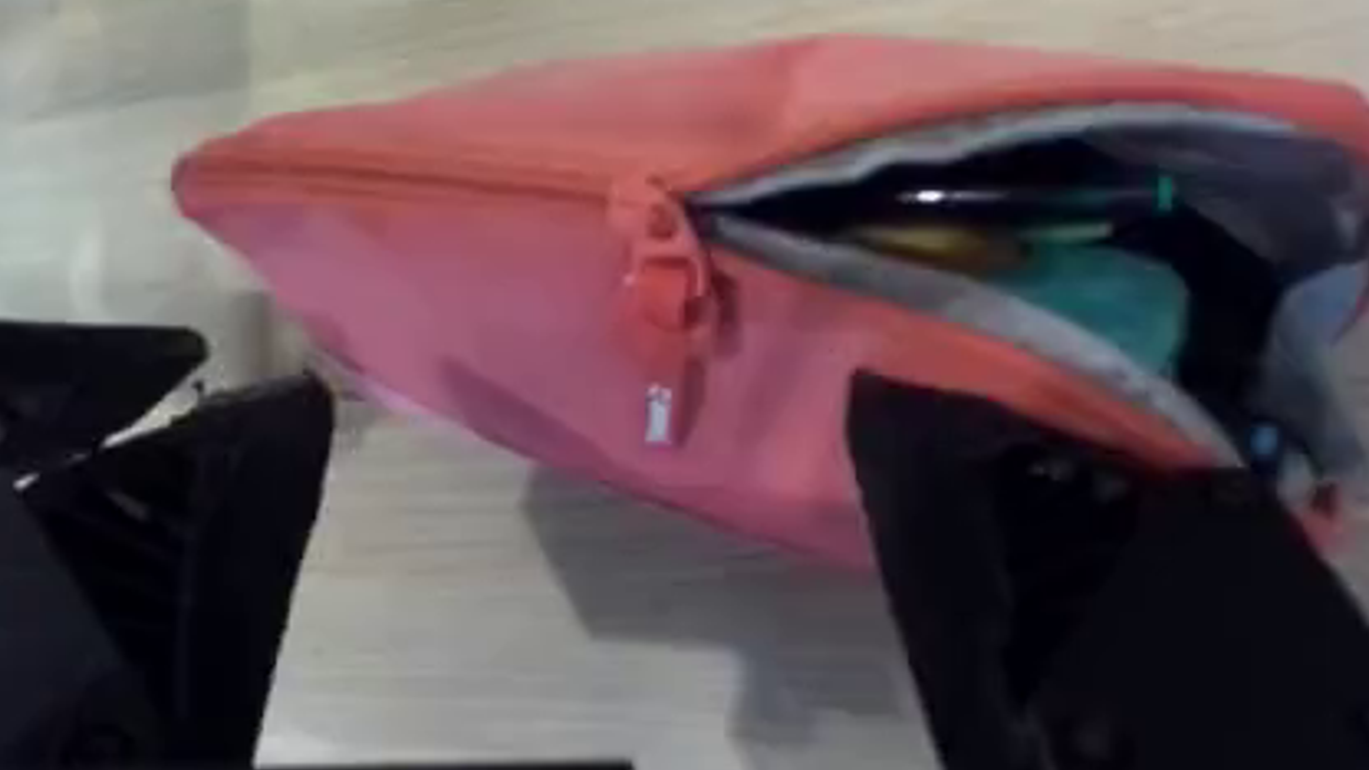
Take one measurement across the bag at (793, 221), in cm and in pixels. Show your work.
Real span ≈ 9.5 cm
Opposite edges: (793, 44), (793, 544)
Span in pixels = 544 - 44 = 500 px
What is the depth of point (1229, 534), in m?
0.130
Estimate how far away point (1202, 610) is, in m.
0.120
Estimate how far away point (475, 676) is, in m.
0.304
